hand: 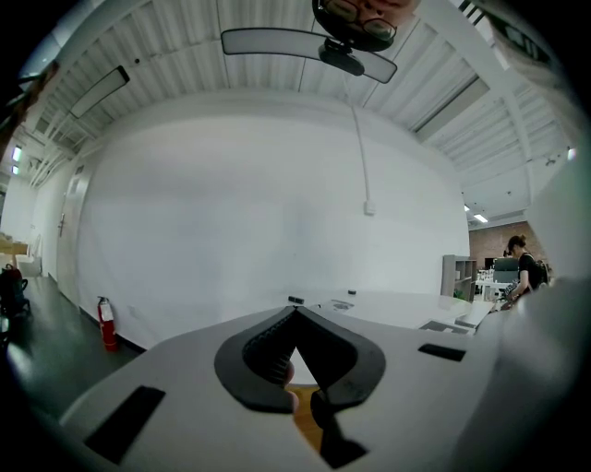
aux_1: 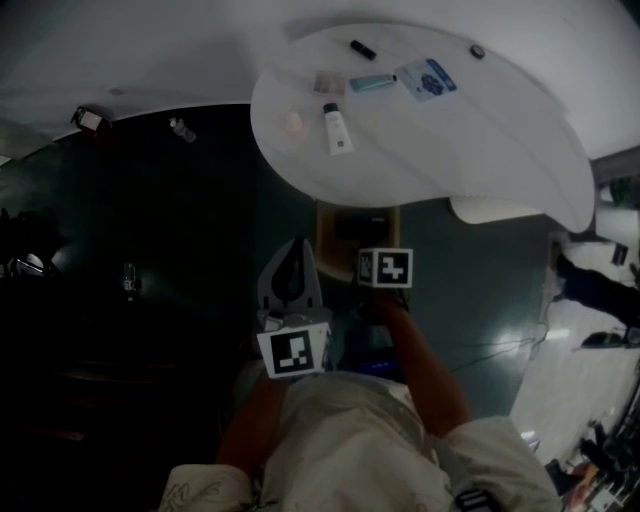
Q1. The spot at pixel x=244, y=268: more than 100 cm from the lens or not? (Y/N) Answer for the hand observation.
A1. N.

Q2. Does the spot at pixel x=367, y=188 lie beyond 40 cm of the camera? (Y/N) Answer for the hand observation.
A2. Y.

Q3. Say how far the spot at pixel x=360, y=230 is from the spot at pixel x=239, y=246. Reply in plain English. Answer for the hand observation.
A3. Straight-line distance, the spot at pixel x=360, y=230 to the spot at pixel x=239, y=246: 78.7 cm.

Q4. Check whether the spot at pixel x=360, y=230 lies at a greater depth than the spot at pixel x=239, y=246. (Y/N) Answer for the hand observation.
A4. Y.

